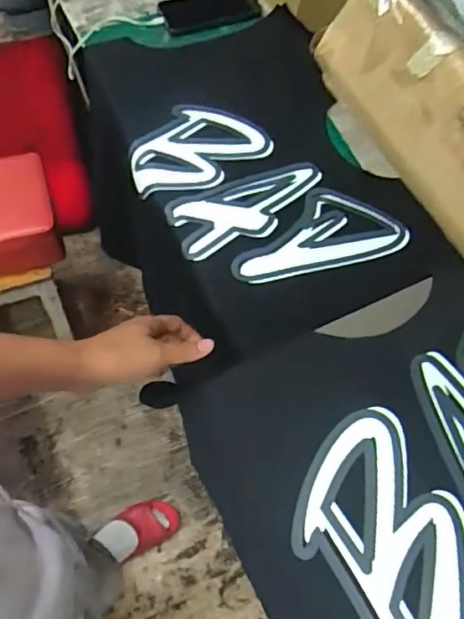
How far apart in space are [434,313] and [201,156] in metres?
0.430

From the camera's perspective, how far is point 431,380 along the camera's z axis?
561mm

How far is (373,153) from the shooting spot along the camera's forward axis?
2.989 feet

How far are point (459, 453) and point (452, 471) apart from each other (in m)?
0.021

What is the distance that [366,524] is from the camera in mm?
487

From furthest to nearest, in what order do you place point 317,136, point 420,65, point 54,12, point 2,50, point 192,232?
1. point 2,50
2. point 54,12
3. point 317,136
4. point 192,232
5. point 420,65

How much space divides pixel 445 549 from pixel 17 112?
4.077ft

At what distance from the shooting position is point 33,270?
1.075m

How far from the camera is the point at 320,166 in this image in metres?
0.848

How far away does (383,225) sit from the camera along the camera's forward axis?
0.809 metres

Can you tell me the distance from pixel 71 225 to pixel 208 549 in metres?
0.944

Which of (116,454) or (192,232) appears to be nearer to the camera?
(192,232)

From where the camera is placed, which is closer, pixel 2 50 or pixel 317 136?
pixel 317 136

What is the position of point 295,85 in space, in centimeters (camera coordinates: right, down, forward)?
(10.1, -36.0, 96.5)

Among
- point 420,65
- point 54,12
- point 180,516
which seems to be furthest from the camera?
point 180,516

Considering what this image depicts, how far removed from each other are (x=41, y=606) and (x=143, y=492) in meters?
1.085

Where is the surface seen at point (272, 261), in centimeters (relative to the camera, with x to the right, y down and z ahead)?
(5.4, -6.0, 77.1)

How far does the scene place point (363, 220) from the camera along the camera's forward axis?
0.810 metres

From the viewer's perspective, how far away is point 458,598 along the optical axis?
46.0cm

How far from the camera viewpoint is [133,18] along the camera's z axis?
3.236 feet

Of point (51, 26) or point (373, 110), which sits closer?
point (373, 110)

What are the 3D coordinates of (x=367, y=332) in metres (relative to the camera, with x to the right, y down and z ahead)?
(0.141, 0.028, 0.586)

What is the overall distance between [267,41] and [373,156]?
0.892ft
